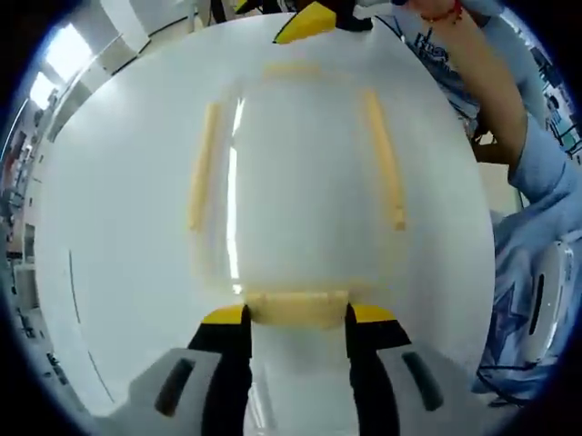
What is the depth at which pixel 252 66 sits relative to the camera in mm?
165

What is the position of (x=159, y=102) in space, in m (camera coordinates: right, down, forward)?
(-0.172, -0.144, 0.162)

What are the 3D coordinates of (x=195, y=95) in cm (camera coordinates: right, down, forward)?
(-11.2, -13.4, 15.9)

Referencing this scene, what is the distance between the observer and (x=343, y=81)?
0.514 feet

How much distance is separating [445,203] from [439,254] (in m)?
0.05

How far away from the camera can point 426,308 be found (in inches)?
4.50

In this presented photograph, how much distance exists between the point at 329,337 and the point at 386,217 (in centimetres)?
9.5

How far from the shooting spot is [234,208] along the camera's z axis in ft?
0.43

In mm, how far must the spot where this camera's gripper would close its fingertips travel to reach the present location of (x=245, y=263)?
37

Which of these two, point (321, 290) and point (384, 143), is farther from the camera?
point (384, 143)

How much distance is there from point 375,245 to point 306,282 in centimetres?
5.4

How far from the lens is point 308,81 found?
15.7cm

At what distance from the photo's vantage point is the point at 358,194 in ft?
0.44

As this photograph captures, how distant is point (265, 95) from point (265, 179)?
8.9 cm

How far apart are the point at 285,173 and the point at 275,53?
0.17 meters

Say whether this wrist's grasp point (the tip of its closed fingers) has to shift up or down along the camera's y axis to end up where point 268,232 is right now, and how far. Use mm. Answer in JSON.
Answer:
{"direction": "up", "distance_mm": 40}

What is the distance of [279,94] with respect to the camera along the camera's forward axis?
153 mm

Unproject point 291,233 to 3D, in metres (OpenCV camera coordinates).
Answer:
(-0.003, 0.011, 0.128)

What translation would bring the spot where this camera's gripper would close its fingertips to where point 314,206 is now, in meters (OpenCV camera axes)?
(0.015, -0.058, 0.007)

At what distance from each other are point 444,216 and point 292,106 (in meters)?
0.16

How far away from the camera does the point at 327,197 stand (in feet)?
0.43

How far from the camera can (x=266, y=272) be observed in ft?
0.41

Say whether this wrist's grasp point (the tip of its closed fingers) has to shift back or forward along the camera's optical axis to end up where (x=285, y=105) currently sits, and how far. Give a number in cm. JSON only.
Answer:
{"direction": "forward", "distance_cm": 2.5}

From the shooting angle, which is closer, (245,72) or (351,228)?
(351,228)
